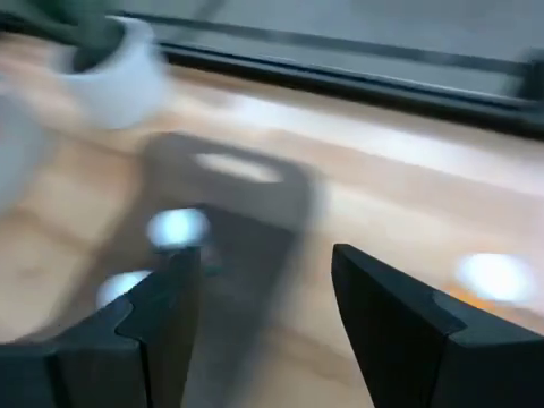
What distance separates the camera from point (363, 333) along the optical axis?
0.295 feet

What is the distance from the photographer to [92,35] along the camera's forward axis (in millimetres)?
305

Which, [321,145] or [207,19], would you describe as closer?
[321,145]

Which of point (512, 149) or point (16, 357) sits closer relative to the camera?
point (16, 357)

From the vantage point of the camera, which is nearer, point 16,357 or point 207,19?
point 16,357

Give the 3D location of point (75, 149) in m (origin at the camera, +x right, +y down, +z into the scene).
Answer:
(-0.216, -0.061, 0.386)

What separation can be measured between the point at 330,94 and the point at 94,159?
0.250 metres

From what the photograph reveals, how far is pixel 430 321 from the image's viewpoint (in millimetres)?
66

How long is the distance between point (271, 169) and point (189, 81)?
222 mm

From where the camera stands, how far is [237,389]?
0.791 ft

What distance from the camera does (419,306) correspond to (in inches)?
2.80

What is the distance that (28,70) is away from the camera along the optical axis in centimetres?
48.4

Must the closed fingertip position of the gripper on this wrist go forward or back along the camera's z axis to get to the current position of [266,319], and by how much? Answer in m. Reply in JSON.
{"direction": "forward", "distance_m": 0.153}

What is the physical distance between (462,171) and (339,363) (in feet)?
0.574

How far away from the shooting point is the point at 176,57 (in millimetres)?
418

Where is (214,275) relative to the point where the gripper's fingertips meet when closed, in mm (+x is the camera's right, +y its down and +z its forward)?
(-45, 38, 175)

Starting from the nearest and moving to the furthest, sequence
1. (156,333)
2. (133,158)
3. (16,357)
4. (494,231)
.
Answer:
(16,357)
(156,333)
(494,231)
(133,158)

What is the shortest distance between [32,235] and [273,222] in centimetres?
23.5

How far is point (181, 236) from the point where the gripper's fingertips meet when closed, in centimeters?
13.4

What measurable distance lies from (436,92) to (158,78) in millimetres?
268

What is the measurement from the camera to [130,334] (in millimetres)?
57

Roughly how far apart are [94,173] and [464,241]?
334mm

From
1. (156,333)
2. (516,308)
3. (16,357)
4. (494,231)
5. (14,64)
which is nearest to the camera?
(16,357)

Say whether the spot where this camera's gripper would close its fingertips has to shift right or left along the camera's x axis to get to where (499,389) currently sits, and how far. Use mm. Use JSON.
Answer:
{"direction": "right", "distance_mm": 30}

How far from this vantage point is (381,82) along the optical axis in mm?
342

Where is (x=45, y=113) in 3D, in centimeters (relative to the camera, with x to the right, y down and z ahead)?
(-27.8, -11.1, 42.7)

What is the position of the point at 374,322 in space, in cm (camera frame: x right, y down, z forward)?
(2.3, 2.6, 8.4)
